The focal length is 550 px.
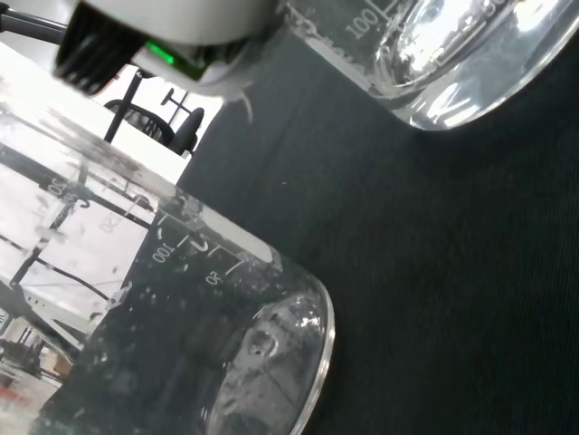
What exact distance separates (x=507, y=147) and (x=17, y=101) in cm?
10.2

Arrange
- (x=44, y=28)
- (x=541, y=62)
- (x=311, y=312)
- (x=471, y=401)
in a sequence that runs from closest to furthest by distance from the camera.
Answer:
1. (x=471, y=401)
2. (x=541, y=62)
3. (x=311, y=312)
4. (x=44, y=28)

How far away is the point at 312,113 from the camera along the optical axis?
0.260 m

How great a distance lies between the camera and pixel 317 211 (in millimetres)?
187

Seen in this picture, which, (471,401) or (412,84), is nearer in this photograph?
(471,401)

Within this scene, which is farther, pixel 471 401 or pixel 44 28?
pixel 44 28

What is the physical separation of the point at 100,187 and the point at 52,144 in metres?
0.012

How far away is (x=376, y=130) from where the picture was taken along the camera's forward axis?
7.20 inches

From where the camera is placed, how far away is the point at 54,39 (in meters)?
0.572

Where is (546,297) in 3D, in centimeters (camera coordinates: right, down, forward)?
(4.0, 1.3, 8.8)

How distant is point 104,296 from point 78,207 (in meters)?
0.018

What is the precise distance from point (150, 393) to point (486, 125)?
9.5cm

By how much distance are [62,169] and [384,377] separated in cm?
7.6

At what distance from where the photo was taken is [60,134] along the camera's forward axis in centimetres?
11.5

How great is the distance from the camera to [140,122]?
3.396m

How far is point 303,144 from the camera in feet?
0.799

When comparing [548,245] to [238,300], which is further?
[238,300]

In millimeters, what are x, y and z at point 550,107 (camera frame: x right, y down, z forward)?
(52, -23, 113)

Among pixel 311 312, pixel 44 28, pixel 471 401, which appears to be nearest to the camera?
pixel 471 401

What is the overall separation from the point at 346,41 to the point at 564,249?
0.213 ft

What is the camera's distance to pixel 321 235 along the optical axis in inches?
6.84

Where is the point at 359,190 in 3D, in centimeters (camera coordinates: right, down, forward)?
(2.1, -0.8, 16.8)

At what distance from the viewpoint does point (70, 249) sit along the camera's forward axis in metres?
0.108
